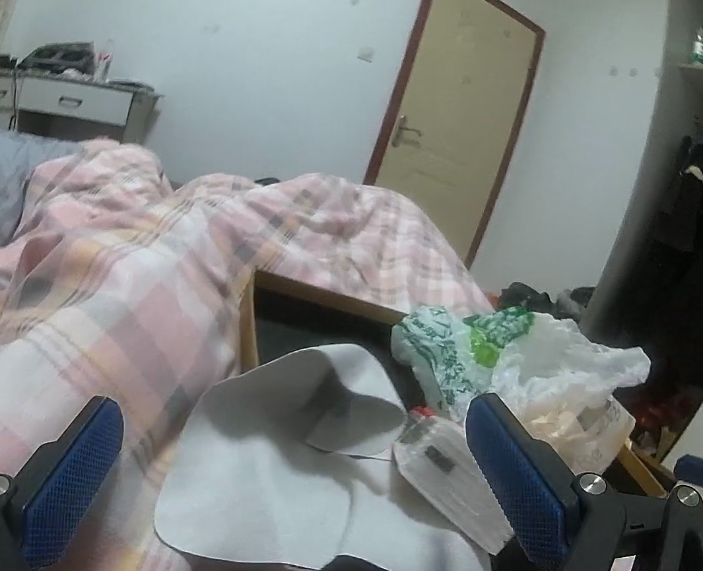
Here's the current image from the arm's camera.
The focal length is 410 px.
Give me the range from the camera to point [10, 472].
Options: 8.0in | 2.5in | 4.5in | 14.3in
2.5in
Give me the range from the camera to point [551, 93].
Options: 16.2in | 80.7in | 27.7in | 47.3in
80.7in
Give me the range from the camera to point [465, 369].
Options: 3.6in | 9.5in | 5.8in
9.5in
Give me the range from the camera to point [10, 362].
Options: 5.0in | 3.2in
3.2in
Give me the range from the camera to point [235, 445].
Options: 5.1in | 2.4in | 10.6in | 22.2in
5.1in
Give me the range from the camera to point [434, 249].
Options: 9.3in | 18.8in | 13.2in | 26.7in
26.7in
